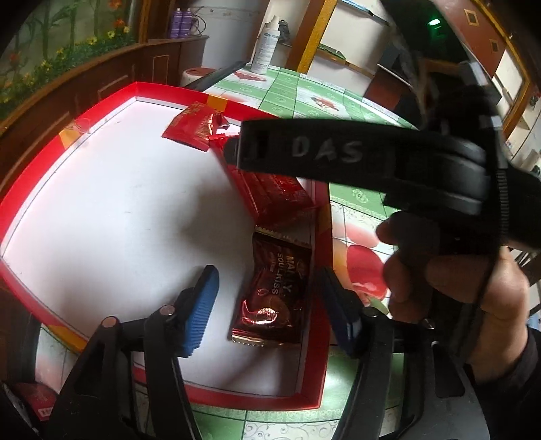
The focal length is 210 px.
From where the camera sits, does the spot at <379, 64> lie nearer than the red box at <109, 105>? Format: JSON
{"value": false}

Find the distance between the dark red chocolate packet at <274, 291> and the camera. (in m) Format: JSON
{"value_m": 0.124}

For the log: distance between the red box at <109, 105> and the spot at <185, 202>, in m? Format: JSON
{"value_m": 0.173}

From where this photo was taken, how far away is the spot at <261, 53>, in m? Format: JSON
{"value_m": 0.397}

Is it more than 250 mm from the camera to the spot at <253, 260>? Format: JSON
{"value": false}

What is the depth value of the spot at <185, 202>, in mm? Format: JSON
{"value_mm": 150}

